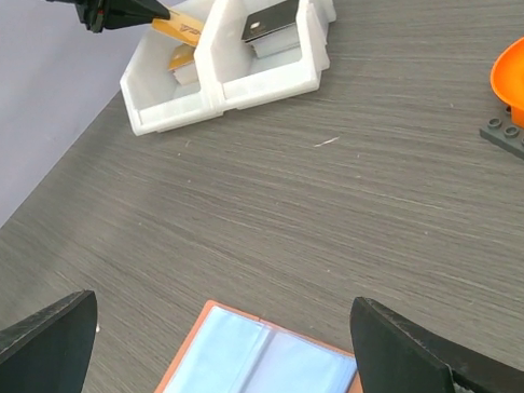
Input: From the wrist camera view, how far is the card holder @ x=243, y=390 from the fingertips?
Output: Distance is 0.202 metres.
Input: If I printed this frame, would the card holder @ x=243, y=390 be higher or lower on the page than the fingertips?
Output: In the frame, the card holder @ x=243, y=390 appears lower than the fingertips.
